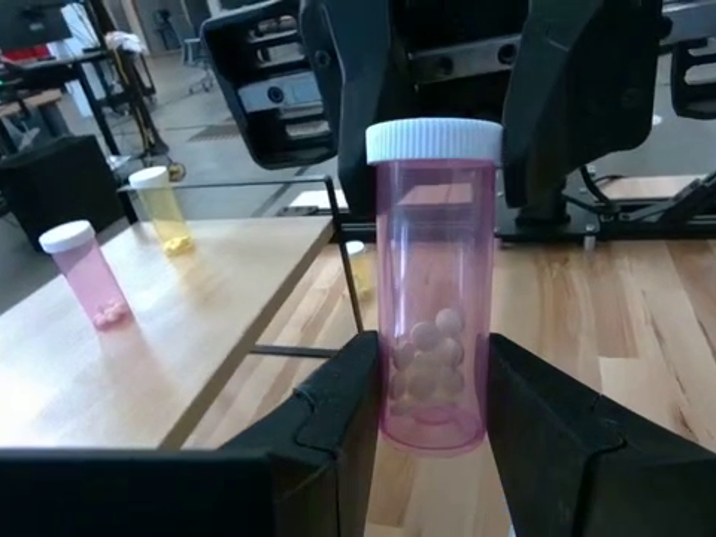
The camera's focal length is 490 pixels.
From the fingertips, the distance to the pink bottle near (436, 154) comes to 4.7 centimeters.
